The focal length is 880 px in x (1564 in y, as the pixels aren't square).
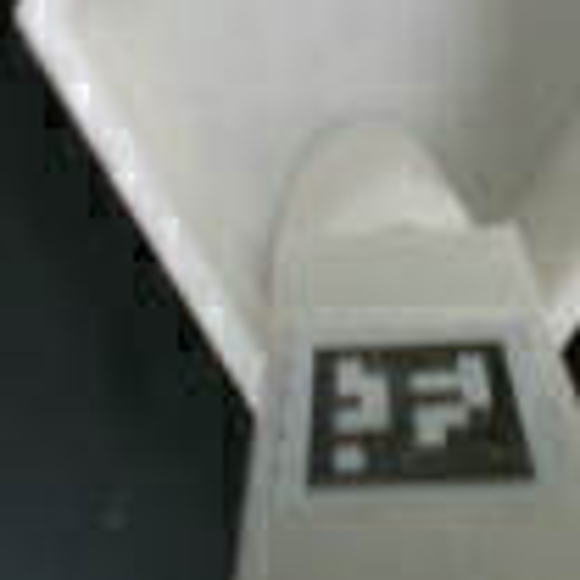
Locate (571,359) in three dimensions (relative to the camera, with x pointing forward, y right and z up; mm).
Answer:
(158, 52, -7)

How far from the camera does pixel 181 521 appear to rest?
15.6 centimetres

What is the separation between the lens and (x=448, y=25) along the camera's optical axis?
14.4 cm

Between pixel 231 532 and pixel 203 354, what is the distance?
2.0cm

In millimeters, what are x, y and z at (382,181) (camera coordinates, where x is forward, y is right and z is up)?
(137, 14, 10)

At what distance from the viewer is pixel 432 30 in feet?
0.474

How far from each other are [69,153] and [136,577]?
43 millimetres

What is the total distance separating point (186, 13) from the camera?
140 millimetres

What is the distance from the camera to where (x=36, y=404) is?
0.492 feet

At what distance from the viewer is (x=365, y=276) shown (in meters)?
0.107

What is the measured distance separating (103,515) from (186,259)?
4.6cm

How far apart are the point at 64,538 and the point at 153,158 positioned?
5.1cm

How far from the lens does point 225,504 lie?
0.156 m

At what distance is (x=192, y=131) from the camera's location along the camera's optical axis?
0.143 m

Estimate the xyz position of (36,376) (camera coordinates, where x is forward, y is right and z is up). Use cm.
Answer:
(14.9, -4.2, -0.8)

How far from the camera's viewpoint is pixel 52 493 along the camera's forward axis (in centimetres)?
15.3

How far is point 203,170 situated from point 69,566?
0.152ft
